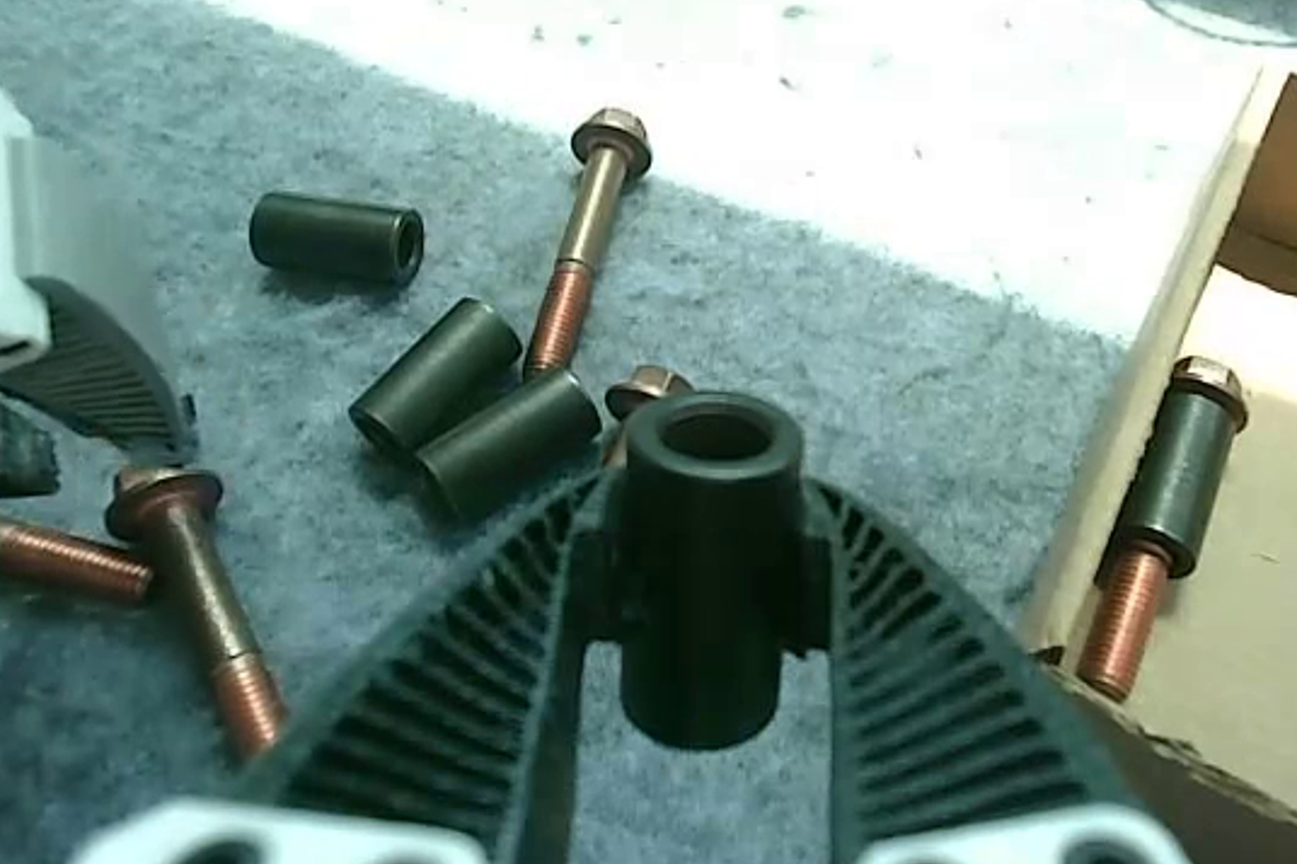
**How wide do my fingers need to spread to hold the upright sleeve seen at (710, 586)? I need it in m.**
0.021 meters

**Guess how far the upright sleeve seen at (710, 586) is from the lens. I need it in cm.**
11.5 centimeters

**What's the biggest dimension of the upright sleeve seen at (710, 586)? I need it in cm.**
3.9 centimeters

